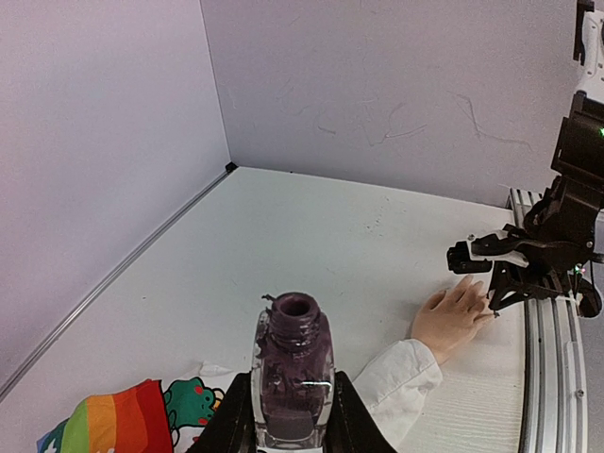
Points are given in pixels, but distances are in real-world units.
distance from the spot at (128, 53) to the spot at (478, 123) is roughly 73 cm
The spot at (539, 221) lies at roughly 25 cm from the camera.
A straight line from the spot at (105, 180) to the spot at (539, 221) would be 69 cm long.
